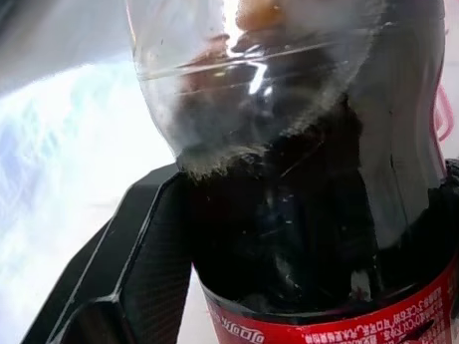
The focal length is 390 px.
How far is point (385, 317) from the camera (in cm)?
6.6
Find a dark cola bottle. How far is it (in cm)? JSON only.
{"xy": [289, 50], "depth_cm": 6.5}
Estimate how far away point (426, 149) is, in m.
0.075
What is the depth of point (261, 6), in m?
0.068
